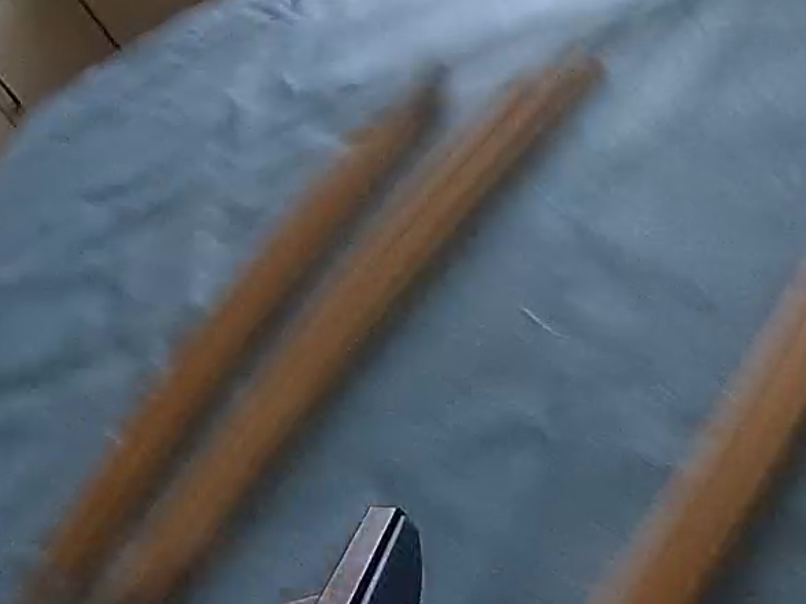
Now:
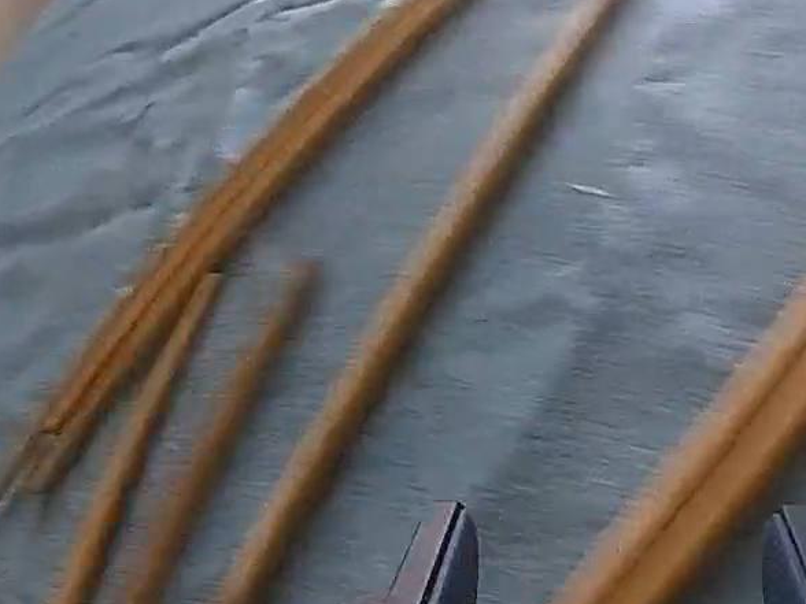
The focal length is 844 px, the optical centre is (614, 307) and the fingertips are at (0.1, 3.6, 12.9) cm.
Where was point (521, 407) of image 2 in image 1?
[495, 522]
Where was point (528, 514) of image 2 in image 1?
out of view
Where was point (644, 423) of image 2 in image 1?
[605, 525]
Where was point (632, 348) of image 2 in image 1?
[589, 459]
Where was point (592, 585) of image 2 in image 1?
out of view
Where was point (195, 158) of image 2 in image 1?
[171, 306]
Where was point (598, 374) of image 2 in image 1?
[561, 485]
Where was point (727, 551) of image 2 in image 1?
out of view
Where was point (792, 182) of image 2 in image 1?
[719, 292]
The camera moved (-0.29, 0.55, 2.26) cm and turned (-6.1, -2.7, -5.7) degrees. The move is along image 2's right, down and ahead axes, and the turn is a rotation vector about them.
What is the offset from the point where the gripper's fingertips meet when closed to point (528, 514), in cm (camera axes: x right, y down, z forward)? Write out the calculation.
In image 1: out of view, so can't triangulate
Depth: about 16.8 cm
Right of the camera = (x - centre x) * depth / focal length = (528 - 614) * 16.8 / 844 = -1.7 cm
Down from the camera = (y - centre y) * depth / focal length = (514 - 307) * 16.8 / 844 = 4.1 cm
From the fingertips = (right, down, depth) - fingertips = (-1.7, 4.1, 16.8) - (0.1, 3.6, 12.9) = (-1.8, 0.5, 3.9) cm
Would the fingertips close on that exact spot? no
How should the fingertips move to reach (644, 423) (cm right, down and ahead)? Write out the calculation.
In image 1: (605, 525)
Lens distortion: small
With the camera's turn undone = (605, 525) rotated by (6.1, 2.7, 5.7) degrees = (628, 432)
Shift in x = 628 - 644 = -16 px
Pixels from centre = 628 - 614 = 14 px
Depth = (focal length * move right - pixels from centre * move ahead) / shift = (844 * (-0.29) - 14 * 2.26) / (-16) = (-244.76 - 31.64) / (-16) = -276.4 / (-16) = 17.3 cm
Right of the camera = (x - centre x) * depth / focal length = (644 - 614) * 17.3 / 844 = 0.6 cm
Down from the camera = (y - centre y) * depth / focal length = (423 - 307) * 17.3 / 844 = 2.4 cm
From the fingertips = (right, down, depth) - fingertips = (0.6, 2.4, 17.3) - (0.1, 3.6, 12.9) = (0.5, -1.2, 4.4) cm
Would the fingertips close on that exact spot? no
